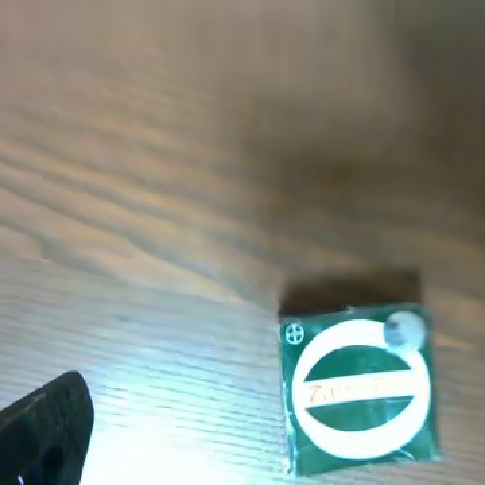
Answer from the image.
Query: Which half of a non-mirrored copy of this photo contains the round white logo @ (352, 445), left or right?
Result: right
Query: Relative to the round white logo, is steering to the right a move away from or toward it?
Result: toward
